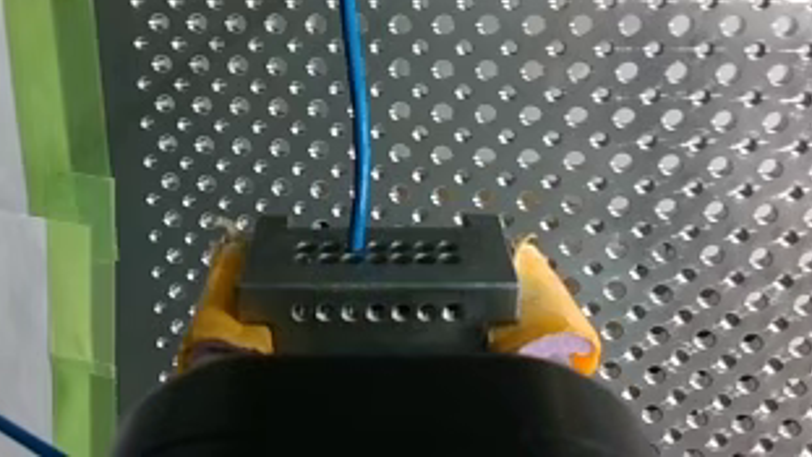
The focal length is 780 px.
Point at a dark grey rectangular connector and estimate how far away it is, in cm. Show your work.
Position in the image: (377, 267)
Opposite edges: (238, 284), (515, 284)
Apparent size = 515 - 238 = 277 px
Real size: about 4.0 cm
Depth = focal length * real size / apparent size = 780 * 4.0 / 277 = 11.3 cm
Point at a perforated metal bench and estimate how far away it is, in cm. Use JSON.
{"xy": [656, 92], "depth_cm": 34.3}
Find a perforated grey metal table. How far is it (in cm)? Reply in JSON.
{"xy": [719, 155], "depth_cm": 34.1}
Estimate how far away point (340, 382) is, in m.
0.084
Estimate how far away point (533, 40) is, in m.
0.348
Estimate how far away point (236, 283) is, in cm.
11.7
